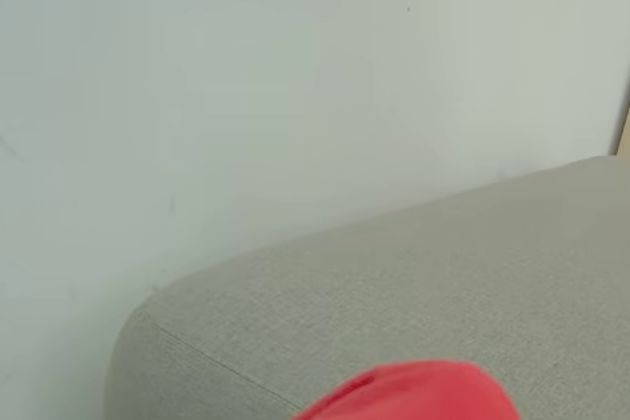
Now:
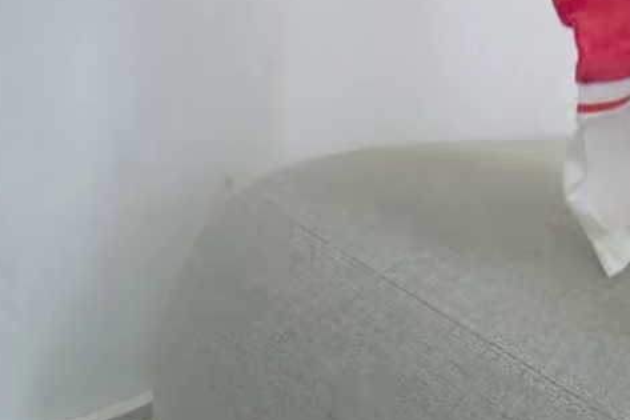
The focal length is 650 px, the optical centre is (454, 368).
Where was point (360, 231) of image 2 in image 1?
[201, 327]
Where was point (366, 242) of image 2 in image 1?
[203, 334]
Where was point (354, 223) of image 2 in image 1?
[198, 322]
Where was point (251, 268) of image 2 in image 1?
[142, 358]
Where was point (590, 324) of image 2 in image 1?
[333, 368]
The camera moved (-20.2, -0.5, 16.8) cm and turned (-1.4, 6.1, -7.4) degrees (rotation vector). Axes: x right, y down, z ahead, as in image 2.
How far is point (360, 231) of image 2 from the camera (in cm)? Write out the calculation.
Match in image 1: (201, 327)
Lens distortion: small
With the camera's turn undone = (201, 327) rotated by (1.4, -6.1, 7.4) degrees = (126, 270)
Disparity in x = 126 - 360 = -234 px
Pixels from centre = 126 - 454 = -328 px
Depth = (focal length * move right - pixels from centre * move ahead) / disparity = (650 * (-20.2) - (-328) * 16.8) / (-234) = (-13130 - (-5510.4)) / (-234) = -7619.6 / (-234) = 32.6 cm
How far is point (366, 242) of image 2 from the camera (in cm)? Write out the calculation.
Match in image 1: (203, 334)
Lens distortion: small
With the camera's turn undone = (203, 334) rotated by (1.4, -6.1, 7.4) degrees = (127, 278)
Disparity in x = 127 - 366 = -239 px
Pixels from centre = 127 - 454 = -327 px
Depth = (focal length * move right - pixels from centre * move ahead) / disparity = (650 * (-20.2) - (-327) * 16.8) / (-239) = (-13130 - (-5493.6)) / (-239) = -7636.4 / (-239) = 32.0 cm
